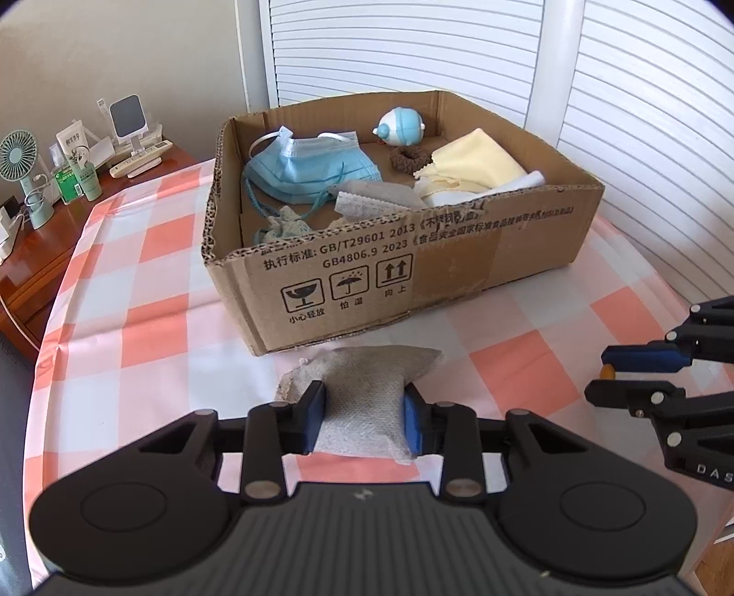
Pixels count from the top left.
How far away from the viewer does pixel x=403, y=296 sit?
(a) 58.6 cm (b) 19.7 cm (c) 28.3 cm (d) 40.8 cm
b
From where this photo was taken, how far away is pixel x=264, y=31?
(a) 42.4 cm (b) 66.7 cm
b
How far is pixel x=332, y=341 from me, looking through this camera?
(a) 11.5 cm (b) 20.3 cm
b
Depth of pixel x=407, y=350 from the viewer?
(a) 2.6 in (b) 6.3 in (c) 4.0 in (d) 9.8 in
b
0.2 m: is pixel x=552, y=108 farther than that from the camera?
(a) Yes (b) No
a
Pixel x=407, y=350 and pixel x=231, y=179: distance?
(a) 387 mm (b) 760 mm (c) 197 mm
c
